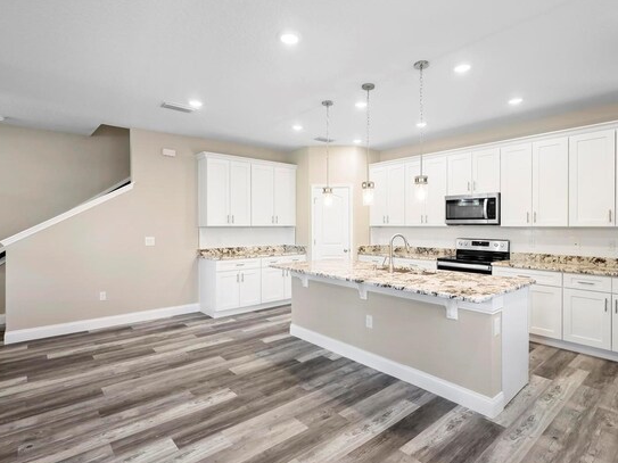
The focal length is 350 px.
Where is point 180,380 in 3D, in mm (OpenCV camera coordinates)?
(-1183, 1383, 3302)

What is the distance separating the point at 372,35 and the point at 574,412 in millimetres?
3240

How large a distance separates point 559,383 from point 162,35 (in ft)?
14.4

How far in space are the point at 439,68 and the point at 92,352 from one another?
15.6 feet

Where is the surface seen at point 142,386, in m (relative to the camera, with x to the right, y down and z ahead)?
(-1.48, 1.39, 3.21)

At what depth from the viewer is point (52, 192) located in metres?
5.62

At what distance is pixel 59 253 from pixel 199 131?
8.29ft

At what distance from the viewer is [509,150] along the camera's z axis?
4502 mm

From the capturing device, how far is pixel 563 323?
12.3 ft

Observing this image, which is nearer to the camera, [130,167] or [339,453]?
[339,453]

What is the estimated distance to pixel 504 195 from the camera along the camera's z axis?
15.0ft

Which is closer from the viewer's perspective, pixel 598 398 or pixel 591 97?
pixel 598 398

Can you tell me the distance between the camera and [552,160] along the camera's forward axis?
410cm

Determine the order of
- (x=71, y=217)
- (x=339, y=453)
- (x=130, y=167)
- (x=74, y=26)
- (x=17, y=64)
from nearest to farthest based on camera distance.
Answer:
(x=339, y=453)
(x=74, y=26)
(x=17, y=64)
(x=71, y=217)
(x=130, y=167)

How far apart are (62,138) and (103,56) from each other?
3377 millimetres

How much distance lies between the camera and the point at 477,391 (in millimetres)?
2580

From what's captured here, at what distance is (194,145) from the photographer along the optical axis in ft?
19.2

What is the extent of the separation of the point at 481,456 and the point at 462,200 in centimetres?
362

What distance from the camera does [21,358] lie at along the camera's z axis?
395cm

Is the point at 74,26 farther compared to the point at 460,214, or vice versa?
the point at 460,214

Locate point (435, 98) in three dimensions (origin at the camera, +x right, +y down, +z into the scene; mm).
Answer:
(1438, -1509, 3851)

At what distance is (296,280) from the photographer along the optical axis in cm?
436

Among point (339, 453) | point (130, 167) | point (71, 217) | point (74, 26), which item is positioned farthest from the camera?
point (130, 167)
